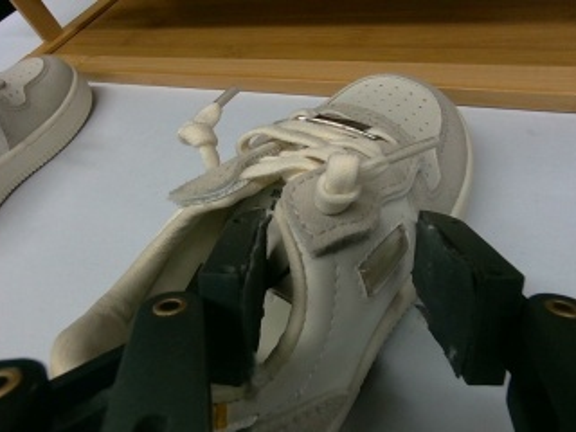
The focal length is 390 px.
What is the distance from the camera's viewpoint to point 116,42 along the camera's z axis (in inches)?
12.95

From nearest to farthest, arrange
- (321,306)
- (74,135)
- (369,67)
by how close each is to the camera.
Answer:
(321,306) < (369,67) < (74,135)

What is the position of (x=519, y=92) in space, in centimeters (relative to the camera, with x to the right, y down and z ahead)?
(10.2, -5.5, 16.7)

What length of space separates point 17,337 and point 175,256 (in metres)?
0.12

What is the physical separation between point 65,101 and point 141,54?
0.240 ft

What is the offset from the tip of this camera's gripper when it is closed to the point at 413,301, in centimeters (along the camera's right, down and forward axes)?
(2.2, 1.9, 0.1)

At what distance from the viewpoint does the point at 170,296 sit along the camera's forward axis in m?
0.07

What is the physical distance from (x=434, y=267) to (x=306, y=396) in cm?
4.0

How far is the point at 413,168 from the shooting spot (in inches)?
4.68

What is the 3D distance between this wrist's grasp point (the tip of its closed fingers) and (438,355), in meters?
0.05

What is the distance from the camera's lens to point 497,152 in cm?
16.2

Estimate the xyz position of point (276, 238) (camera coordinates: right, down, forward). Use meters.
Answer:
(-0.003, 0.005, 0.092)

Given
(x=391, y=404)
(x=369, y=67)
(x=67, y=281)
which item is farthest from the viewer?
(x=369, y=67)

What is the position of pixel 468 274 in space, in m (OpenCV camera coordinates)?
(0.033, 0.011, 0.069)

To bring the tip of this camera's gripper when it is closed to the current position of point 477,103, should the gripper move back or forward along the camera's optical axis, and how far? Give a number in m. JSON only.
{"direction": "forward", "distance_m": 0.067}

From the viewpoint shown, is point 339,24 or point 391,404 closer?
point 391,404

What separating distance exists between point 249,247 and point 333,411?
46 mm

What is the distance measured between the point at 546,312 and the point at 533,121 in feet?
0.44

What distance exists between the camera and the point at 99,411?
0.206 ft

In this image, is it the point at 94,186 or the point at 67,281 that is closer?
the point at 67,281

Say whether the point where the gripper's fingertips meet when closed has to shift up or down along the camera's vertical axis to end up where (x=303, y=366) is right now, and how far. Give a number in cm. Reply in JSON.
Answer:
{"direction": "down", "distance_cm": 2.6}

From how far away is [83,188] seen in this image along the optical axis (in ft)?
0.75

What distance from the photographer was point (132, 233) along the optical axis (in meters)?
0.20

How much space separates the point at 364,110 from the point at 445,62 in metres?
0.08

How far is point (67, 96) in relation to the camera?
0.852 feet

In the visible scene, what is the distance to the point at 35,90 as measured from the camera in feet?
0.81

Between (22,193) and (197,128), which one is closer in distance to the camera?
(197,128)
